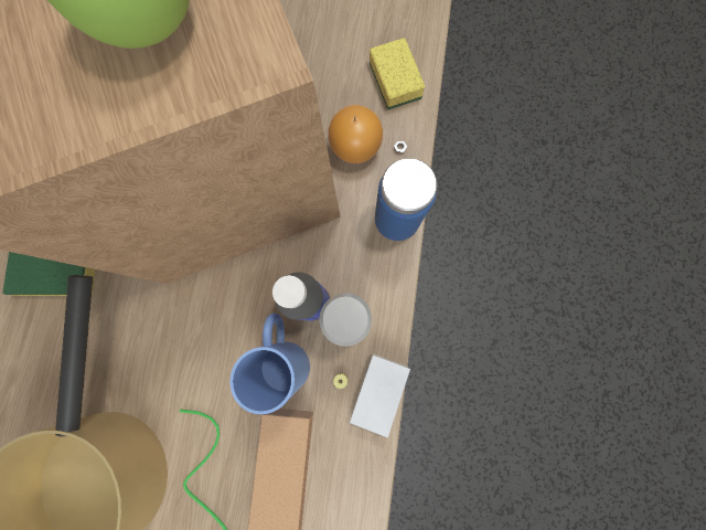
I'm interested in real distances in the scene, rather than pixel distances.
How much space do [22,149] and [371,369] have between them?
37.9 cm

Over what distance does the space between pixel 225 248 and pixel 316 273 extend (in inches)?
4.85

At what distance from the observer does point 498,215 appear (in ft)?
4.317

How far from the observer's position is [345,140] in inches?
18.39

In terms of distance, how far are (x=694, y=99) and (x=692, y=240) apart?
1.816 ft

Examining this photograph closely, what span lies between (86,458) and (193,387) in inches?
6.26

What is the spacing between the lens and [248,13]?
23.6cm

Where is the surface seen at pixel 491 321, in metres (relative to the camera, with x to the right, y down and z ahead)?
(0.483, 0.198, 1.255)

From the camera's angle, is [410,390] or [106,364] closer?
[106,364]

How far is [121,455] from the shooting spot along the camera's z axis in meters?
0.401

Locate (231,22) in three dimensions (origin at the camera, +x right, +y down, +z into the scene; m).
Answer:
(-0.080, -0.158, 0.235)

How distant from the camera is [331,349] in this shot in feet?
1.592

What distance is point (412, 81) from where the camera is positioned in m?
0.514

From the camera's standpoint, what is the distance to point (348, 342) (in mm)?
355

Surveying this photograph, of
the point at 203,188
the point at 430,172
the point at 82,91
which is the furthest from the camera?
the point at 430,172

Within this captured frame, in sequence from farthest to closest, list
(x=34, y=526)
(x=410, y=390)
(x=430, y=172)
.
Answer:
(x=410, y=390), (x=34, y=526), (x=430, y=172)

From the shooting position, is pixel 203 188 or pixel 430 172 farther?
pixel 430 172

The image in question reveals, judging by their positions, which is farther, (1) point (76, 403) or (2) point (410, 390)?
(2) point (410, 390)

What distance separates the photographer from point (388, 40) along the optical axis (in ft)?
1.833

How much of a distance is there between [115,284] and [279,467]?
1.103 ft

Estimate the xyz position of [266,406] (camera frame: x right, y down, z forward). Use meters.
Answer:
(-0.093, 0.151, 0.385)

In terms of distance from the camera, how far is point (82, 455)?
467mm

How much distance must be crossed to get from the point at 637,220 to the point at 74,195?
161.5 centimetres
